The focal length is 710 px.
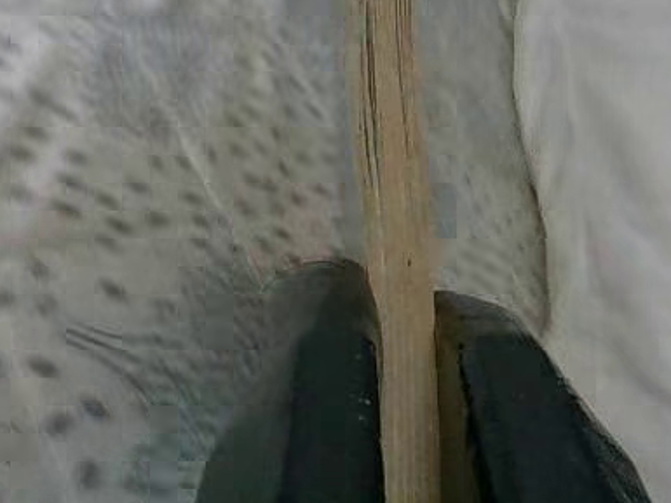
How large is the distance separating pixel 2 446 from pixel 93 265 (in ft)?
0.221

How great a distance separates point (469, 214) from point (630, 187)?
0.094 m

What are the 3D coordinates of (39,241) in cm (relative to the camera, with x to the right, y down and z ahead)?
(-9.7, -0.3, 23.2)

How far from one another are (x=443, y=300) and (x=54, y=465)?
0.501 ft

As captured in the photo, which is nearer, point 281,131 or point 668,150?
point 281,131

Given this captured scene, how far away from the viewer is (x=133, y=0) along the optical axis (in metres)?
0.323

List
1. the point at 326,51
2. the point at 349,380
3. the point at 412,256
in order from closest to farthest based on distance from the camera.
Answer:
the point at 349,380
the point at 412,256
the point at 326,51

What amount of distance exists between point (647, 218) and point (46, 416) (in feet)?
1.057

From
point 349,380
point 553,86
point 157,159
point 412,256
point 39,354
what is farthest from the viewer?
point 553,86

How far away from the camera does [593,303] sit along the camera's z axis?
1.250ft

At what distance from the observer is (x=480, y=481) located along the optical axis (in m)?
0.063

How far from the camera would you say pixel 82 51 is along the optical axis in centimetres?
28.7

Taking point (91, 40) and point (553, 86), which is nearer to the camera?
point (91, 40)

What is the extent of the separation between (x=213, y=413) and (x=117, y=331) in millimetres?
42

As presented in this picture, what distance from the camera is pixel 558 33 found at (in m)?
0.547

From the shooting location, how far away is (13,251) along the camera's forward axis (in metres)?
0.225

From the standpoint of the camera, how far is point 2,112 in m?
0.248

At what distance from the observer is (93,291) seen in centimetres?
23.6

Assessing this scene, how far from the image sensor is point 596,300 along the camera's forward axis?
0.380m

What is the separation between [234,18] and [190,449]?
230 mm

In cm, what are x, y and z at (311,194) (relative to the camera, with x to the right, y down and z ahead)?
(-1.2, -2.7, 33.3)

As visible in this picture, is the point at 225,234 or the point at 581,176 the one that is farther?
the point at 581,176

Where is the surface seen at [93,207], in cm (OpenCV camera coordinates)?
(-8.6, -1.5, 25.2)
